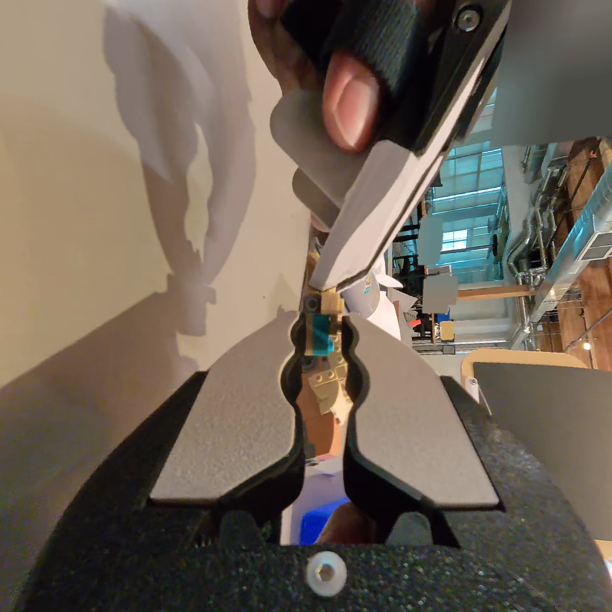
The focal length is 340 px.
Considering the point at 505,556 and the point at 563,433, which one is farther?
the point at 563,433

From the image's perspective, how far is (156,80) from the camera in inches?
6.45

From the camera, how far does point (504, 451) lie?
6.8 centimetres

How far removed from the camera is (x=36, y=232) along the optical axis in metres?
0.11

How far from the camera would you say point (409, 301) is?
4344 millimetres

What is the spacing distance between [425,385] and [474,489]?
0.101 ft

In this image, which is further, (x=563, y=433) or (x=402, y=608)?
(x=563, y=433)

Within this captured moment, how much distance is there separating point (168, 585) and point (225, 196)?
0.19 meters

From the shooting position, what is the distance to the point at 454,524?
5.5 cm

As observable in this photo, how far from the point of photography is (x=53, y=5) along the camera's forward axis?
0.410ft

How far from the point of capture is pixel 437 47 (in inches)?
4.40

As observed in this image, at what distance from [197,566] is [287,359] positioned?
2.25 inches

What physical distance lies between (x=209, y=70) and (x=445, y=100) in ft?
0.48

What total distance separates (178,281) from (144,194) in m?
0.04

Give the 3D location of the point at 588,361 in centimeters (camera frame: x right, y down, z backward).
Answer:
(410.9, 85.4, -460.0)

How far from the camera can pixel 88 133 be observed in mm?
129

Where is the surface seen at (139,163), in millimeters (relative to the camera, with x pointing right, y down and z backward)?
(-67, -55, -149)

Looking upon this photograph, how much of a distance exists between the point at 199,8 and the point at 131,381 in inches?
7.77

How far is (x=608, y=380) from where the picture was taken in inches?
23.45

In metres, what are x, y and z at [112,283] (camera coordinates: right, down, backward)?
(-0.070, -0.006, -0.129)
